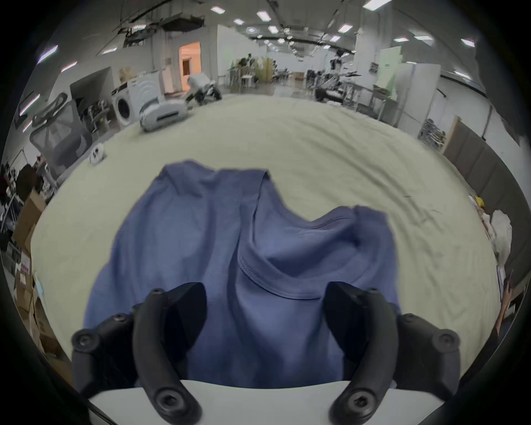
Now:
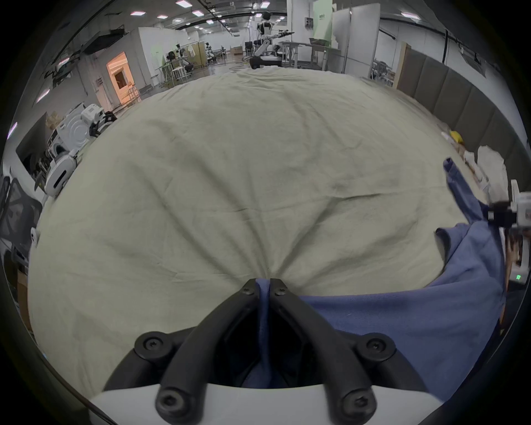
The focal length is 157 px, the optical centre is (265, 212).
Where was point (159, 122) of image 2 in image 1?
[316, 125]
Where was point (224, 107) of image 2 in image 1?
[366, 140]
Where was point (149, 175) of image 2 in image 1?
[352, 163]
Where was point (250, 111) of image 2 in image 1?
[384, 151]
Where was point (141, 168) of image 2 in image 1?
[338, 154]
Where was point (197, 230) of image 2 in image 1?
[400, 203]
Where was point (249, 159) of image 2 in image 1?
[402, 181]
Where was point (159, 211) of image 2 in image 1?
[377, 187]
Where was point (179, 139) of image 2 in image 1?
[355, 150]
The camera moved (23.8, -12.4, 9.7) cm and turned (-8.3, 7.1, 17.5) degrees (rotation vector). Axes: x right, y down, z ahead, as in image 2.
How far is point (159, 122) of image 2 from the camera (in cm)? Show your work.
In image 1: (316, 125)
Lens distortion: too large to triangulate
Depth by eye ≈ 25.0 cm
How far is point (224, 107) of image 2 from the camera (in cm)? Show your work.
In image 1: (366, 140)
Lens distortion: too large to triangulate
Depth by eye ≈ 24.9 cm
